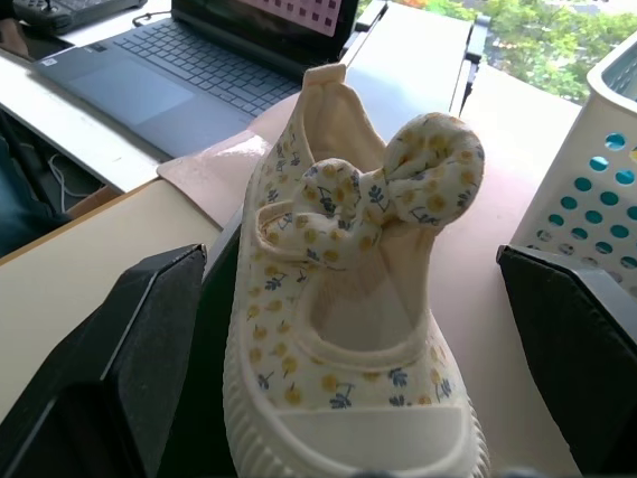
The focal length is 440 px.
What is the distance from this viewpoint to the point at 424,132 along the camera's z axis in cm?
11.3

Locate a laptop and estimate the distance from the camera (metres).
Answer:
(216, 36), 0.605 metres

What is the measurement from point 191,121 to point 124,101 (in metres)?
0.089

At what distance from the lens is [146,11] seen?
680mm

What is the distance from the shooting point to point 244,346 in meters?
0.141

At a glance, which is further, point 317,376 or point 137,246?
point 137,246

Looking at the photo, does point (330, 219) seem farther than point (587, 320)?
Yes

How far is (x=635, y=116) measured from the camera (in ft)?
0.660

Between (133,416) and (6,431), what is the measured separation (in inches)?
0.61

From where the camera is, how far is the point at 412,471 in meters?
0.105

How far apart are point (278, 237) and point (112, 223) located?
7.89 inches

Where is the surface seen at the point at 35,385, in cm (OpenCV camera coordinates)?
(-3.9, 2.0, 5.9)

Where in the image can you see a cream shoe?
(346, 305)

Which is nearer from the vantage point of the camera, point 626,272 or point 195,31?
point 626,272

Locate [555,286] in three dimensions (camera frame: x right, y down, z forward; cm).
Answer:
(4.4, 0.9, 8.1)

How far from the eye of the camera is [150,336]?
7.1 centimetres

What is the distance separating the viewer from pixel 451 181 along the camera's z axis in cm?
10.7

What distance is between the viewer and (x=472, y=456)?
10.9 cm

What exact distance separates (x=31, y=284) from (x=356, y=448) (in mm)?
233
